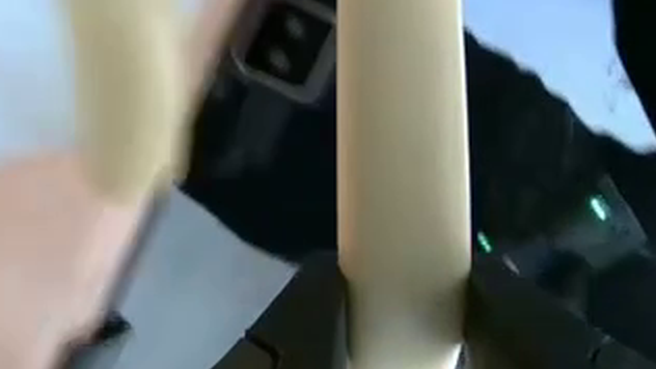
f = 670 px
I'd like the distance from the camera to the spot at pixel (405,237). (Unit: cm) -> 9.6 centimetres
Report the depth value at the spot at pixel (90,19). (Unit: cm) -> 23.3 centimetres
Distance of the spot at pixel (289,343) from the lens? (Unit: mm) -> 75 millimetres
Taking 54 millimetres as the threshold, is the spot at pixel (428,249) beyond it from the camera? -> yes
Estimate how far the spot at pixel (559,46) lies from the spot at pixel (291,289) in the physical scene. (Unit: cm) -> 228.5 centimetres
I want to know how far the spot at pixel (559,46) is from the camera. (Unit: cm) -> 218.9 centimetres
